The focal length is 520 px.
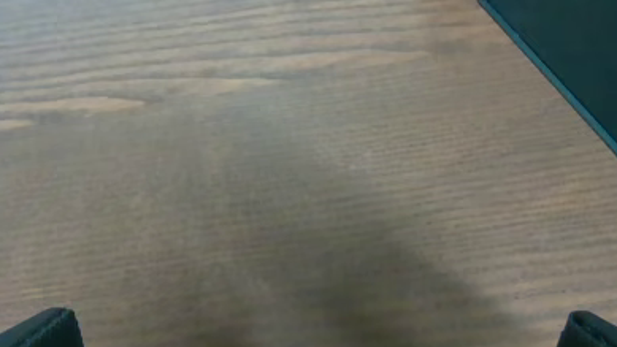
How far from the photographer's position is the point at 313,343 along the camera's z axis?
0.201 metres

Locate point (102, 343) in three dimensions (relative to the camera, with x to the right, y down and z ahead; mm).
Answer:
(-82, 68, 208)

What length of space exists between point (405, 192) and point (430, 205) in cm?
1.3

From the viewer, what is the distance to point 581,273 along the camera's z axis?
20.9 cm

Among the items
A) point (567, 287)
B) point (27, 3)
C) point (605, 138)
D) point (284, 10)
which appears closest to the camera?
point (567, 287)

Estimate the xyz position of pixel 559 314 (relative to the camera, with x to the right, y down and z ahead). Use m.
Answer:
(0.098, 0.055, 0.200)

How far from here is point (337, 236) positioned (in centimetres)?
22.7

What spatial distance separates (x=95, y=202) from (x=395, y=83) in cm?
16.4

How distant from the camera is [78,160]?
0.263m

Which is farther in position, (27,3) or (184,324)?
(27,3)

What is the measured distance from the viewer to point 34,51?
31.6 cm

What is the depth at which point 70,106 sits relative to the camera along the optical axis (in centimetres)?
28.6

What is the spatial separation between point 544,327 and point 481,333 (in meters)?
0.025

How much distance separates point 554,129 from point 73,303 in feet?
0.772

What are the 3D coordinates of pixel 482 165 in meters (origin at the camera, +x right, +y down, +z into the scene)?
(0.083, -0.004, 0.242)

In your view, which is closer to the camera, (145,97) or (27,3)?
(145,97)

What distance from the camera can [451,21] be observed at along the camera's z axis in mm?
302

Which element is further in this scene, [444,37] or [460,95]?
[444,37]

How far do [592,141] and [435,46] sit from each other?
0.098 metres

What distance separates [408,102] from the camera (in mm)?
268

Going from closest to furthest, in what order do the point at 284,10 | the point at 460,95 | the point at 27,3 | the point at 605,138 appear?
the point at 605,138 → the point at 460,95 → the point at 284,10 → the point at 27,3

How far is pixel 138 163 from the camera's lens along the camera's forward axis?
0.259m

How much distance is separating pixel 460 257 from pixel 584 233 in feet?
0.179
